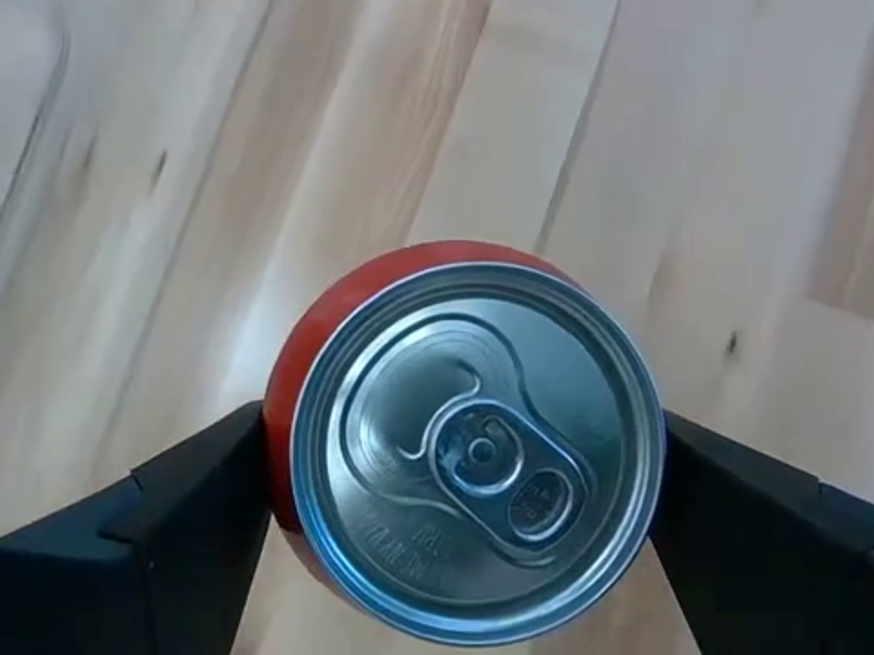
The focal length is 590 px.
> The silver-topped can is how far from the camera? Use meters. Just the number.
0.084
